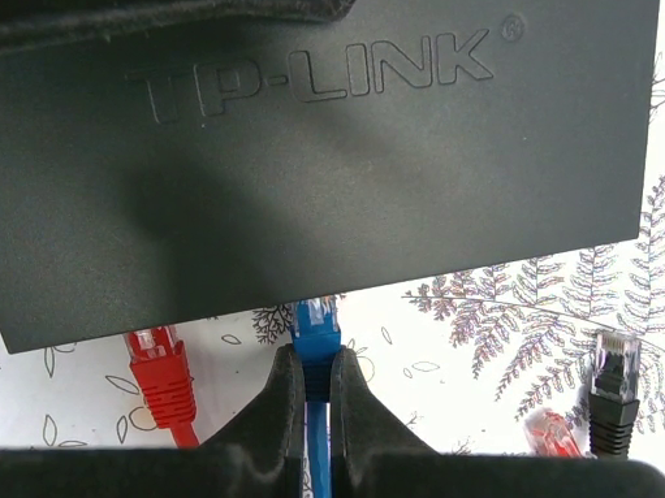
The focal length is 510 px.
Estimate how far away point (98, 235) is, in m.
0.11
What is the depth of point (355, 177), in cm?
11.5
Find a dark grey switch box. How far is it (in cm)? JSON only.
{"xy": [214, 167], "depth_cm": 10.9}
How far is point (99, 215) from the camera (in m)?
0.11
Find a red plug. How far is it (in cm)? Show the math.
Position in the image: (159, 364)
Edges: (143, 393), (191, 383)
Apparent span = sqrt((191 - 143)^2 + (393 - 383)^2) = 49 px
Physical span: about 1.3 cm
Distance = focal length * physical span / apparent span = 510 * 1.3 / 49 = 13.5 cm
